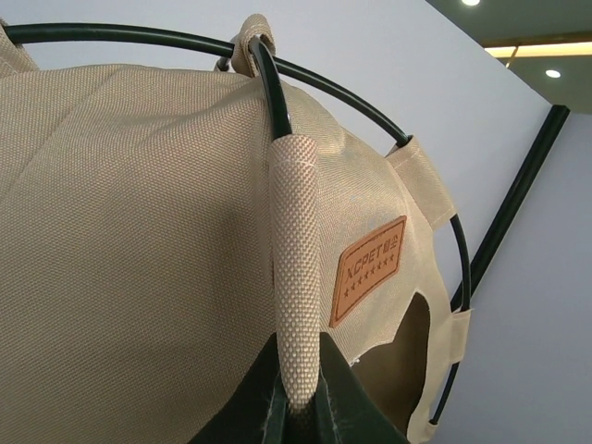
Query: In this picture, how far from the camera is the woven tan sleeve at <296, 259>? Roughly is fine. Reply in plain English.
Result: That's 7 centimeters.
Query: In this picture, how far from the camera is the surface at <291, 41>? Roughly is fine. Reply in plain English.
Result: That's 52 centimeters.
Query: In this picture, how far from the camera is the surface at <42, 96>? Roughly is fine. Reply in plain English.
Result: That's 12 centimeters.
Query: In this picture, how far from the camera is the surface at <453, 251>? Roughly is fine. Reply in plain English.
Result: That's 90 centimeters.
